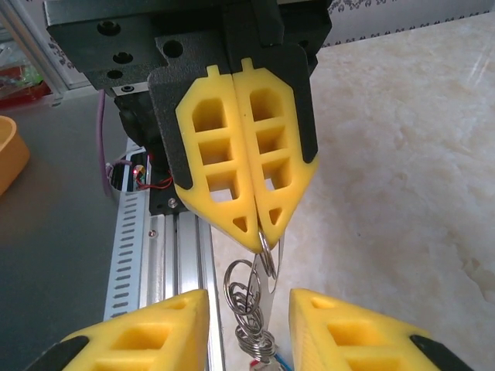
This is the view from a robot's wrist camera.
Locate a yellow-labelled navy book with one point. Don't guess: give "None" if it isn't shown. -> None
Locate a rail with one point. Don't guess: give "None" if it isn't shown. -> (x=182, y=239)
